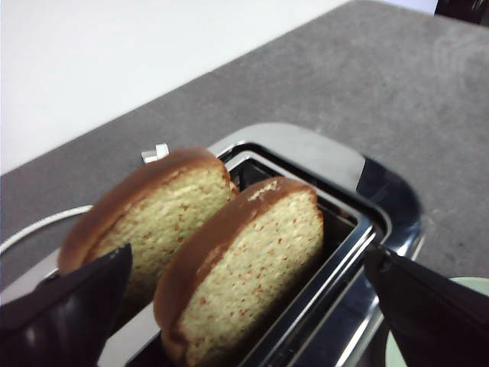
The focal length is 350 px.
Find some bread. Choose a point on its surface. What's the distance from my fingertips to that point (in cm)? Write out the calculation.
Where the fingertips would meet: at (250, 254), depth ≈ 13.3 cm
Bread: at (221, 286), depth ≈ 15.7 cm
Ahead = object depth - fingertip depth = 15.7 - 13.3 = 2.4 cm
Right of the fingertips ≈ -1.3 cm
Down from the fingertips ≈ 2.0 cm
Total distance = sqrt(ahead^2 + right^2 + down^2) = sqrt(2.4^2 + (-1.3)^2 + 2.0^2) = 3.4 cm
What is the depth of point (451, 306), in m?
0.075
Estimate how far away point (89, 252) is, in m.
0.168
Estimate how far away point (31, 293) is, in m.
0.077
